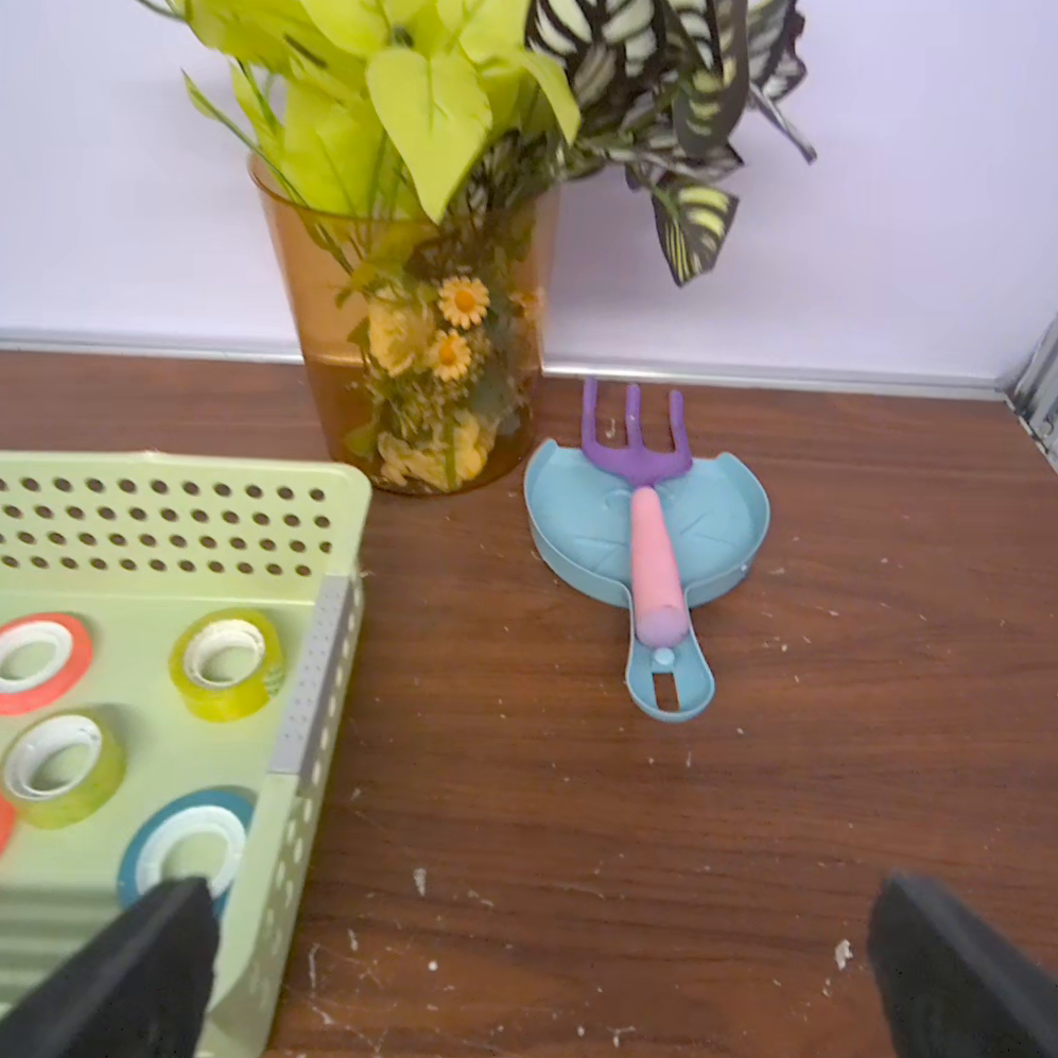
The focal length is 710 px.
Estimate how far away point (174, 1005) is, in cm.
8.6
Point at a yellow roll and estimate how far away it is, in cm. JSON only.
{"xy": [232, 638], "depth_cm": 36.0}
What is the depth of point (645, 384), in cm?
56.9
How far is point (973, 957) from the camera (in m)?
0.076
